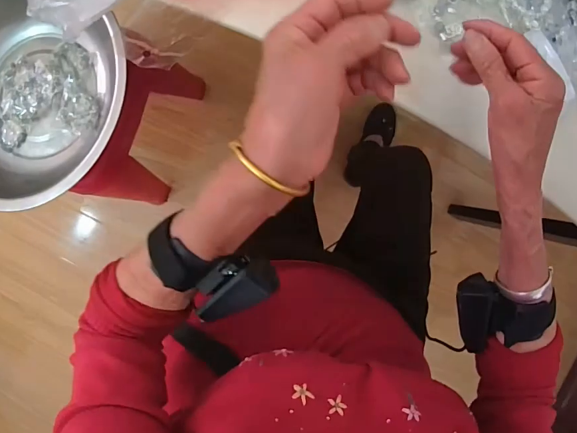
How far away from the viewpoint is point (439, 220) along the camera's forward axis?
1219 millimetres

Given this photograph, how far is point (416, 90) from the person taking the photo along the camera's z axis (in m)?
0.317

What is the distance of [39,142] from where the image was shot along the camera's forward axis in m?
0.560

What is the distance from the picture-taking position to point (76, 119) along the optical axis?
558 mm

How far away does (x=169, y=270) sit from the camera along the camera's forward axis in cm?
26.2

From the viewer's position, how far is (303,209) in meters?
0.590

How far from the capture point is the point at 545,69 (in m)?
0.229

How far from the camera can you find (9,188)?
1.841 ft

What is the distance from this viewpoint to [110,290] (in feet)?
0.935
